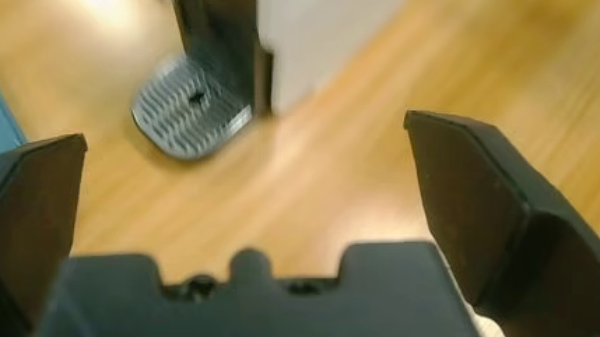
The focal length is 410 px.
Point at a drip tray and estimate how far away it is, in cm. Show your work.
Location: (185, 111)
Endpoints: (155, 144), (218, 81)
Span in pixels = √((218 − 155)² + (144 − 81)²) = 89 px
Actual span ≈ 7.4 cm
Distance from the camera = focal length × actual span ÷ span in pixels = 410 × 7.4 ÷ 89 = 34.1 cm
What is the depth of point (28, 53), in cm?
38.7
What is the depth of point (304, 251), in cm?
31.8
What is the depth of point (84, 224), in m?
0.327
